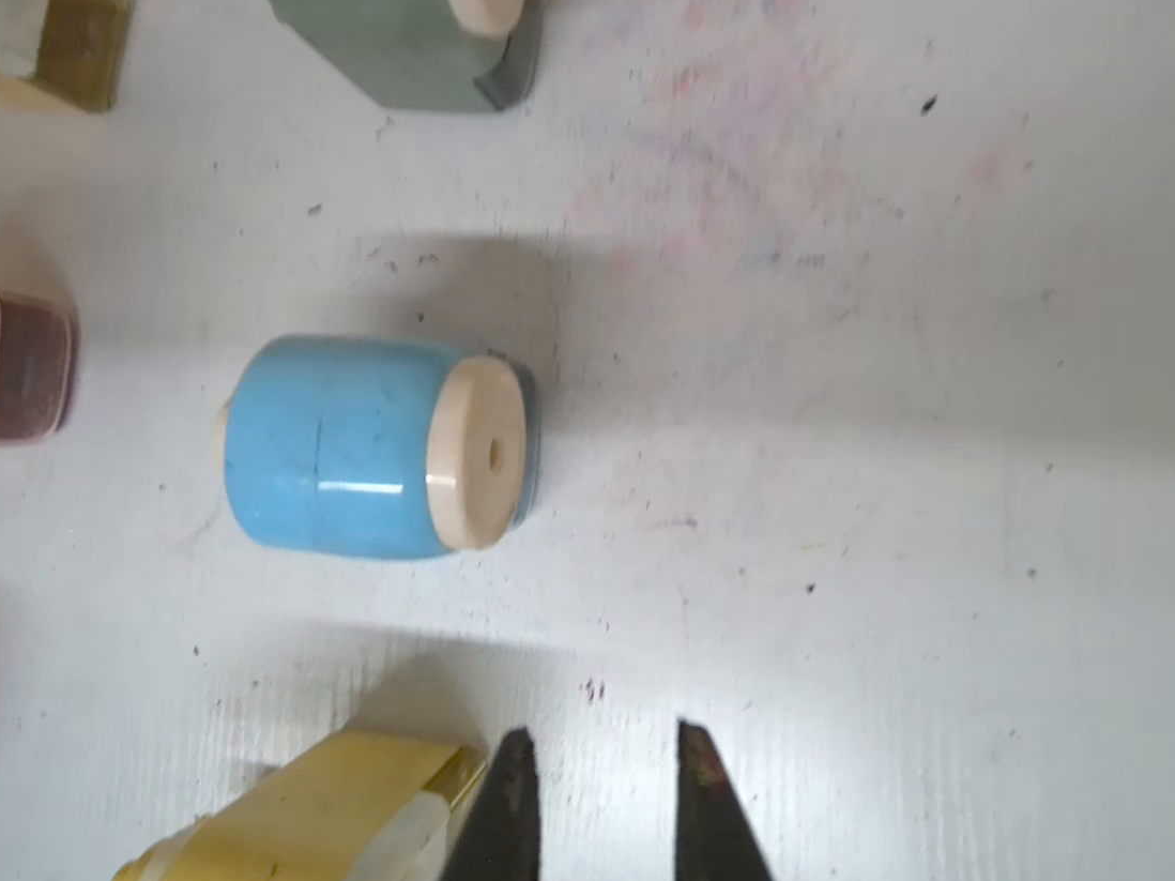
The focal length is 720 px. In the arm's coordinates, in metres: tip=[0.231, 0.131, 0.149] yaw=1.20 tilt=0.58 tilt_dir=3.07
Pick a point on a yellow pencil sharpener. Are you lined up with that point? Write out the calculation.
Yellow pencil sharpener: pixel (283, 876)
Where the gripper would land: (684, 581)
Gap right in the picture ≈ -0.094 m
Gap up in the picture ≈ -0.058 m
Picture right, in the arm's axes = (cos(yaw), sin(yaw)) = (cos(1.20), sin(1.20)) = (0.362, 0.932)
Picture up, in the arm's axes = (-sin(yaw), cos(yaw)) = (-0.932, 0.362)
Move = gap right · picture right + gap up · picture up = -0.094 · (0.362, 0.932) + (-0.058) · (-0.932, 0.362) = (0.020, -0.109) m
Goal = tip + move = (0.231, 0.131) + (0.020, -0.109) = (0.251, 0.022) m
Length of the move = √(0.020² + (-0.109)²) = 0.111 m
Lined up (within 0.02 m)? 0.111 ≥ 0.02, so no
